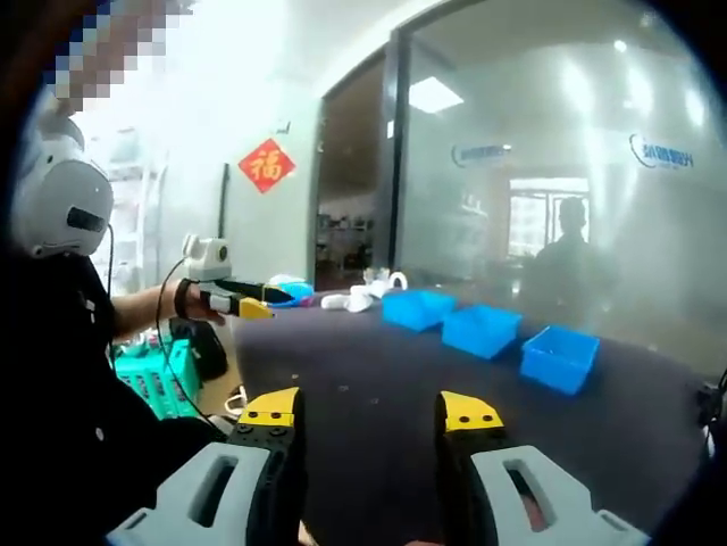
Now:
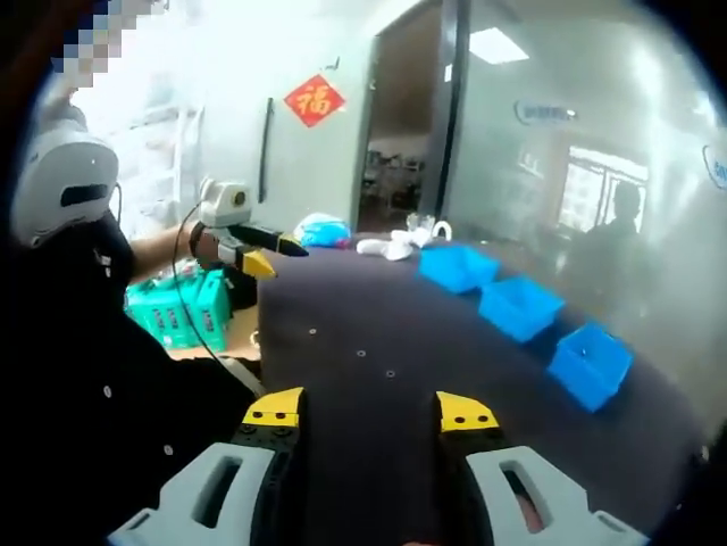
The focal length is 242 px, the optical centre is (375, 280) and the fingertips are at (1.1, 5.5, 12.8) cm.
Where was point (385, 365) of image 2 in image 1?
[368, 395]
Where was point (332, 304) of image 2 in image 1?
[308, 352]
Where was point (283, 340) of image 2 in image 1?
[266, 383]
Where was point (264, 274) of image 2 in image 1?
[259, 318]
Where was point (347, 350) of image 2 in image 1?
[330, 386]
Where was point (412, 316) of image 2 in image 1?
[384, 354]
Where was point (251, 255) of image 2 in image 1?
[246, 300]
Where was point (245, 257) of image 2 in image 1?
[242, 303]
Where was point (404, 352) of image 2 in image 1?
[384, 383]
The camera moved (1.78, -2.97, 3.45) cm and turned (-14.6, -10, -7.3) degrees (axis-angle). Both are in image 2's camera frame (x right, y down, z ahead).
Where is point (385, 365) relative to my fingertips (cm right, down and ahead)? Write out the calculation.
In image 1: (368, 395)
Lens distortion: too large to triangulate
Estimated depth ≈ 27.5 cm
Right of the camera ≈ 1.1 cm
Down from the camera ≈ 10.1 cm
From the fingertips = (right, down, depth) - fingertips = (1.1, 10.1, 27.5) - (1.1, 5.5, 12.8) = (0.0, 4.6, 14.7) cm
Is that point where the fingertips would close? no
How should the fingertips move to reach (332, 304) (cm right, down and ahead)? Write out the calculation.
In image 1: (308, 352)
Lens distortion: too large to triangulate
Estimated depth ≈ 38.3 cm
Right of the camera ≈ -7.0 cm
Down from the camera ≈ 3.8 cm
From the fingertips = (right, down, depth) - fingertips = (-7.0, 3.8, 38.3) - (1.1, 5.5, 12.8) = (-8.1, -1.7, 25.5) cm
Is that point where the fingertips would close? no
